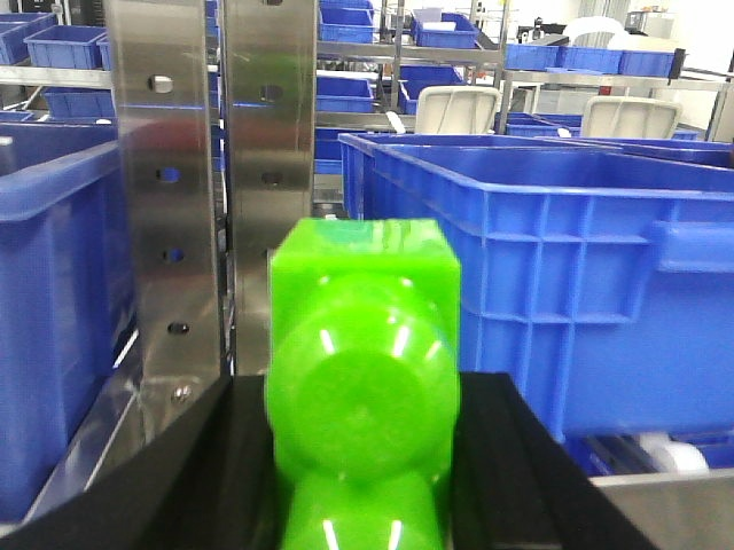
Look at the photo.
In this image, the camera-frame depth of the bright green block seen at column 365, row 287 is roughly nine centimetres.
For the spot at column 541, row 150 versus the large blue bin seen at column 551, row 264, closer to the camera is the large blue bin seen at column 551, row 264.
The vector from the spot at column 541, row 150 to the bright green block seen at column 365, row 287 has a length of seventy-two centimetres.
